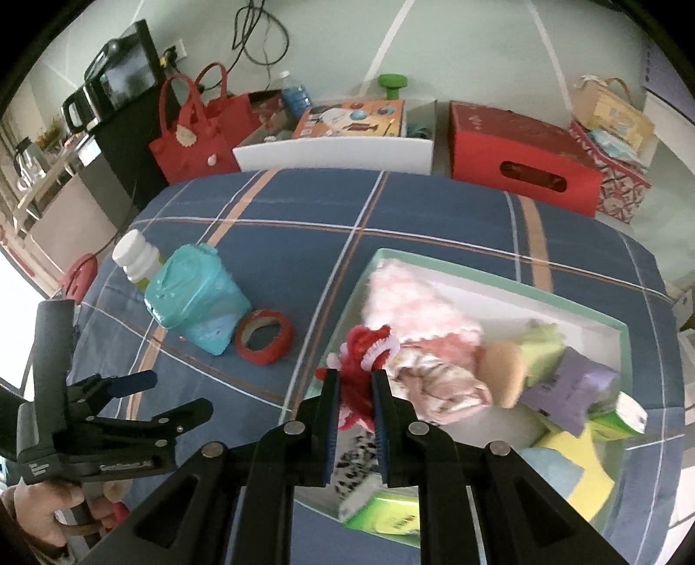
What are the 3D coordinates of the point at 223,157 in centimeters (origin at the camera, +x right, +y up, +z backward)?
(-29.6, 34.3, -49.2)

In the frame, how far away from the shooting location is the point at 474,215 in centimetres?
31.2

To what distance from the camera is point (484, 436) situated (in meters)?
0.180

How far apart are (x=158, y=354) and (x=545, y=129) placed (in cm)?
85.5

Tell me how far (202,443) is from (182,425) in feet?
0.299

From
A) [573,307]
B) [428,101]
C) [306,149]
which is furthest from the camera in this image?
[428,101]

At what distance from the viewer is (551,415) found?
14.4 cm

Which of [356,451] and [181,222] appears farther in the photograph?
[181,222]

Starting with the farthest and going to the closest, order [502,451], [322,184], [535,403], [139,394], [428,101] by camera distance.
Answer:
1. [428,101]
2. [322,184]
3. [139,394]
4. [535,403]
5. [502,451]

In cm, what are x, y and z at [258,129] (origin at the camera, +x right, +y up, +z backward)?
(-23.0, 43.4, -52.0)

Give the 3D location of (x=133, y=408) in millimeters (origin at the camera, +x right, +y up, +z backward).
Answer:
(-271, -127, -229)

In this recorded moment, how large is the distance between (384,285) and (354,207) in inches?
7.63

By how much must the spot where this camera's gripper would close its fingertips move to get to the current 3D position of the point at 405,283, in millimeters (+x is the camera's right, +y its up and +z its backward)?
(38, 53, -62)

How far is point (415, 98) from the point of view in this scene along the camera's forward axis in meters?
0.523

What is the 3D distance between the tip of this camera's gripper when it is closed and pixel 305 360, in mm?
120

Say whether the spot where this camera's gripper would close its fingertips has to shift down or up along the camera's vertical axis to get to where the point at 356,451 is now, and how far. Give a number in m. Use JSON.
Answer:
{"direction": "down", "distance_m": 0.068}

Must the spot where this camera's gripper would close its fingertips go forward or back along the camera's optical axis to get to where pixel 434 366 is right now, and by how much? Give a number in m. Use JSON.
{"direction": "forward", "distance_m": 0.041}

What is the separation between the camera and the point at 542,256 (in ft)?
0.867

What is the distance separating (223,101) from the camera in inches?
17.89

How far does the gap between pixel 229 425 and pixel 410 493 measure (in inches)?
6.81

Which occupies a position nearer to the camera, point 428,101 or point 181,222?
point 181,222

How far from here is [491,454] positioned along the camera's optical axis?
0.061 m

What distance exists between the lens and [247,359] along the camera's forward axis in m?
0.248

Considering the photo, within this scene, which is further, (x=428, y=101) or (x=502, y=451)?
(x=428, y=101)

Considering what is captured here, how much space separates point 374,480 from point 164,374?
262 mm

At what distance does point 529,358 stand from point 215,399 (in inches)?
11.25

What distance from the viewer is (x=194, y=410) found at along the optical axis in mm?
157
